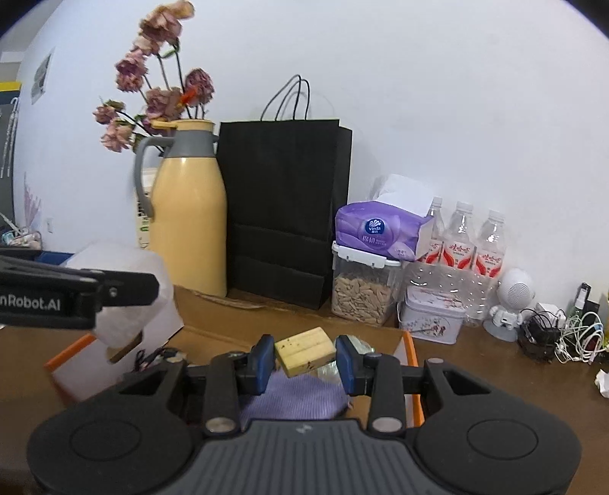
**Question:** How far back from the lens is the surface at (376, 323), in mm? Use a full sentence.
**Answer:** The camera is separated from the surface at (376, 323) by 453 mm.

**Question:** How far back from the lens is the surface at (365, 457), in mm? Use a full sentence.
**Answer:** The camera is separated from the surface at (365, 457) by 46 mm.

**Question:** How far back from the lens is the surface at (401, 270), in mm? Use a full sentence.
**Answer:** The camera is separated from the surface at (401, 270) by 422 mm.

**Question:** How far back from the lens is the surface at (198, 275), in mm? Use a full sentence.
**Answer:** The camera is separated from the surface at (198, 275) by 438 mm.

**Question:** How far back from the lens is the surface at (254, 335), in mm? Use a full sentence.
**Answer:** The camera is separated from the surface at (254, 335) by 367 mm.

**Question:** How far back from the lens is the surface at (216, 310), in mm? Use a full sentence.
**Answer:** The camera is separated from the surface at (216, 310) by 368 mm.

